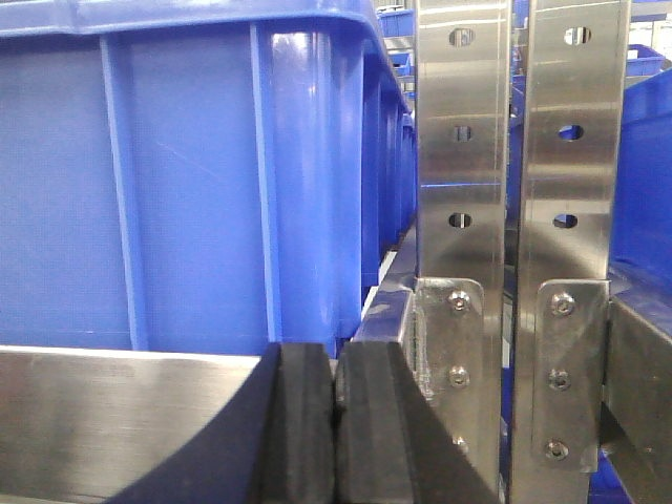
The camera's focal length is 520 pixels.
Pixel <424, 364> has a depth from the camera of 31.7 cm.
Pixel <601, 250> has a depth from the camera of 29.4 cm.
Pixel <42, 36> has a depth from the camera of 21.6 cm.
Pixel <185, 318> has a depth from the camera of 23.9 cm.
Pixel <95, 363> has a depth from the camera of 21.7 cm.
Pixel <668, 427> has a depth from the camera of 23.4 cm.
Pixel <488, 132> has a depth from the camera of 27.8 cm.
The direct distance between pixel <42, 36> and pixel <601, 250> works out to 29.5 cm.
